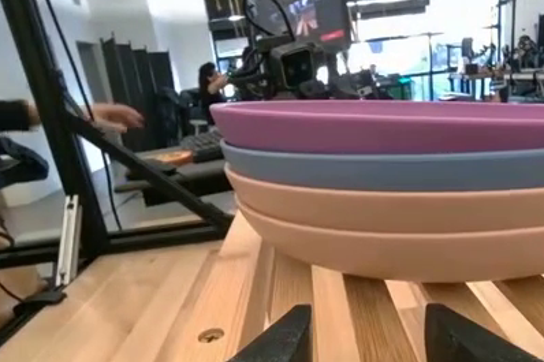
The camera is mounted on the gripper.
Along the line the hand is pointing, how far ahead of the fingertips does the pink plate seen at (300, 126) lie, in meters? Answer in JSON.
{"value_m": 0.040}
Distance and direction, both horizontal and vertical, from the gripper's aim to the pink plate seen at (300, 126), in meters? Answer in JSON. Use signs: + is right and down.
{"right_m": -0.019, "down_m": -0.042}
